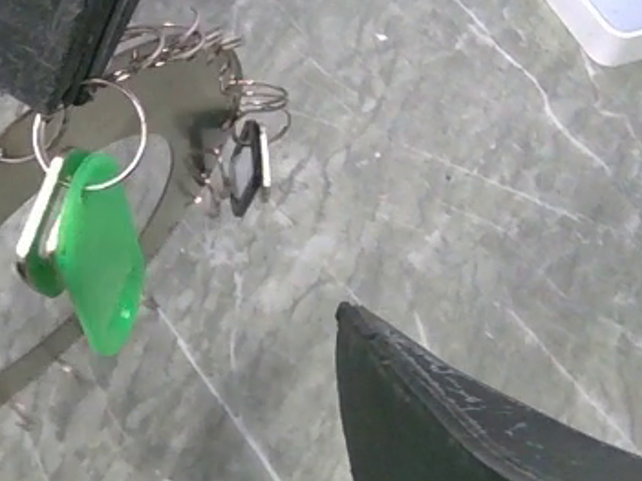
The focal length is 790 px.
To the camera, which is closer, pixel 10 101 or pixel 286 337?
pixel 286 337

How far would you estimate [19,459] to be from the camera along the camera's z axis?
1.013ft

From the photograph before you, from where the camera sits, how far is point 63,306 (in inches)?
13.27

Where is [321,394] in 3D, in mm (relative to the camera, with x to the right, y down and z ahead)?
(-2, 64, 335)

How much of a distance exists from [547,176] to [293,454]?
18.3 centimetres

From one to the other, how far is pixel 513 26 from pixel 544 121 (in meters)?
0.066

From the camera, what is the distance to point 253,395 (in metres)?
0.332

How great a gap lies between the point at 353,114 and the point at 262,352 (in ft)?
0.454

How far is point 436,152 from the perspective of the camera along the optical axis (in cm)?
40.2

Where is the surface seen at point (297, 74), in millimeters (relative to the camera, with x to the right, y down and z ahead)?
(-14, -88, 422)

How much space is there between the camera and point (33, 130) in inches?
5.18

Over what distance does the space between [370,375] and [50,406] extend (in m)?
0.240

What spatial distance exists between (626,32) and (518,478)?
393 mm

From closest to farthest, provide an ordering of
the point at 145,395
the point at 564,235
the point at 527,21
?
1. the point at 145,395
2. the point at 564,235
3. the point at 527,21

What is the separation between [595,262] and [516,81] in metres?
0.108

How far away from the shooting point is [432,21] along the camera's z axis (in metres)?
0.447

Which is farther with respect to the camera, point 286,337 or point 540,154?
point 540,154

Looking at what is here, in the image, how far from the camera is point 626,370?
0.352 meters

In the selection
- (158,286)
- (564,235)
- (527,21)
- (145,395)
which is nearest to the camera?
(145,395)

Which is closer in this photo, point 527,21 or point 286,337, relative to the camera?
point 286,337

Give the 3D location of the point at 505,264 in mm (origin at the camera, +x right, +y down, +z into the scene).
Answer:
(80, 10, 373)

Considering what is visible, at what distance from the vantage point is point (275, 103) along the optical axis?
39.5 centimetres

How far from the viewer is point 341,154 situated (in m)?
0.397
